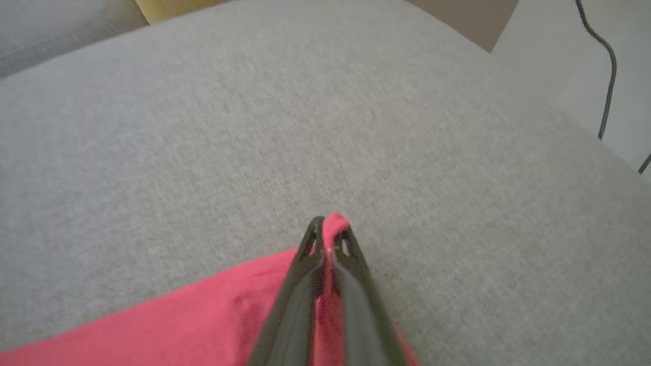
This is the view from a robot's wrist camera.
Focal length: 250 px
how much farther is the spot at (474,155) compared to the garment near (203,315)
0.045 m
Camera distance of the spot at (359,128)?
0.155 m
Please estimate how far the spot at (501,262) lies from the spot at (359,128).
0.105 m
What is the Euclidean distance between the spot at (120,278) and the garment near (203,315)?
0.045 m
